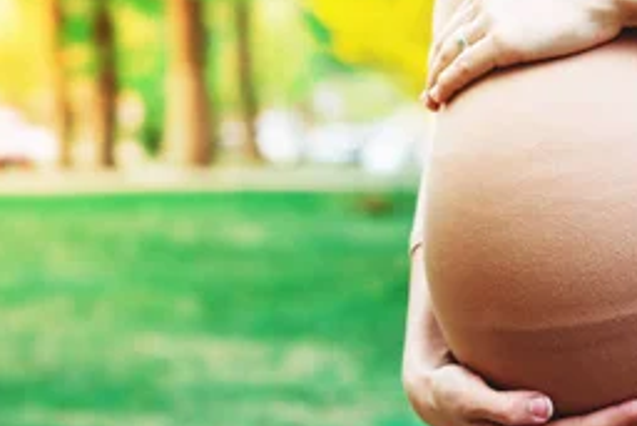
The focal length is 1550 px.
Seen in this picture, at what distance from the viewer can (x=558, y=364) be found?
4.93 ft

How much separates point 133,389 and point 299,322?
2.58 meters

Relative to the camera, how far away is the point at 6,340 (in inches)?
405

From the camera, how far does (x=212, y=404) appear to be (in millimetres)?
8086

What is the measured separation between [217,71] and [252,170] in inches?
497

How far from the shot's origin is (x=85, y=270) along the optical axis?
14318 mm

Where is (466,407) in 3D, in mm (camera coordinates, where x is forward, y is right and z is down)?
(1541, 148, 194)

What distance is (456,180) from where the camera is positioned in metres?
1.58

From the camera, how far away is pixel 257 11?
45.9 metres

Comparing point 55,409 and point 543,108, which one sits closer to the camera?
point 543,108

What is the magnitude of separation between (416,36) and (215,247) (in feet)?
13.6

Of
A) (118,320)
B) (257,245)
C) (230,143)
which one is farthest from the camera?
(230,143)

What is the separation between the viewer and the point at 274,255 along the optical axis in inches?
606

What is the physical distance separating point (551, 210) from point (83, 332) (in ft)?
30.6

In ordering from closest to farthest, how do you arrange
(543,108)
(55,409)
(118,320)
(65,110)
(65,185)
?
(543,108) < (55,409) < (118,320) < (65,185) < (65,110)

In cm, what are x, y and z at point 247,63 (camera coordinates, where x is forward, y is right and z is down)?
(3379, -151, -322)

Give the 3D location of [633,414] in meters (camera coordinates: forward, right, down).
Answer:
(1.42, 0.29, 0.19)

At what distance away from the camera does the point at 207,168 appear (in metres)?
31.6

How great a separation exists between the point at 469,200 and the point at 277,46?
51636mm

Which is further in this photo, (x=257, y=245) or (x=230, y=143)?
(x=230, y=143)

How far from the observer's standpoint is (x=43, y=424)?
7.63 meters

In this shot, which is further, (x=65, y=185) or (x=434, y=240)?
(x=65, y=185)

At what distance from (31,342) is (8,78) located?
137ft
